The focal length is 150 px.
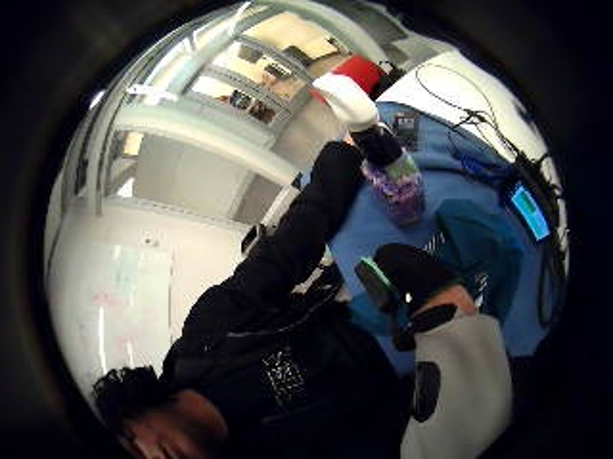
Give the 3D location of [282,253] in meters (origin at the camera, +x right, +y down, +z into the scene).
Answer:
(-0.050, -0.017, 0.304)

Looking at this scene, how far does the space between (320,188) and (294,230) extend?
0.111 metres

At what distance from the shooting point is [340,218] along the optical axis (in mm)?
345

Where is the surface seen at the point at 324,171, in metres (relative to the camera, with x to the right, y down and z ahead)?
(0.040, -0.194, 0.279)

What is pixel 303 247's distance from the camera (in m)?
0.311

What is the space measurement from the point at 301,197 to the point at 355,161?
14.5cm

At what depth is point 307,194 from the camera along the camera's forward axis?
0.310 m

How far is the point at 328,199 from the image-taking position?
29.8cm

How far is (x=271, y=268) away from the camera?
295mm

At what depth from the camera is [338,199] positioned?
11.57 inches

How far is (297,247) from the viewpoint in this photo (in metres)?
0.308

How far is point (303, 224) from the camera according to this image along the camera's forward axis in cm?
30.7

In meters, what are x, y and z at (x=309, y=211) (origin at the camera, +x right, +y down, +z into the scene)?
(0.007, -0.109, 0.306)

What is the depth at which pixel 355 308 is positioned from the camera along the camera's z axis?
285mm
